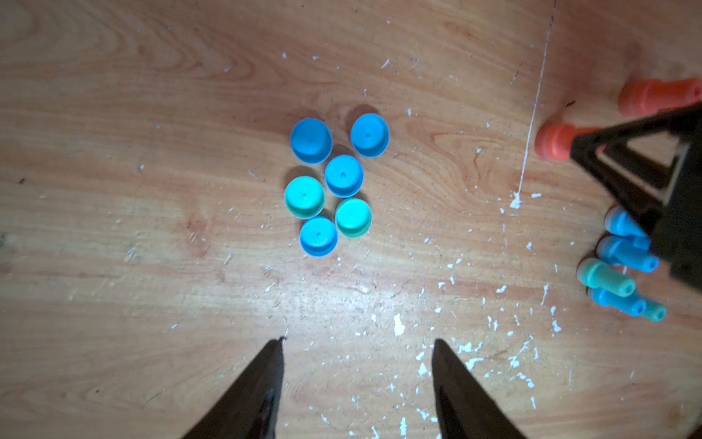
Suppose the frame gets spun around a half turn. Would the orange cap at column 557, row 134 then be to the right or left of the blue cap at column 310, row 138?
Answer:
left
If the orange cap at column 557, row 134 were pushed straight away from the blue cap at column 310, row 138, which way would it move from the camera's view, right or left?
Answer:
right
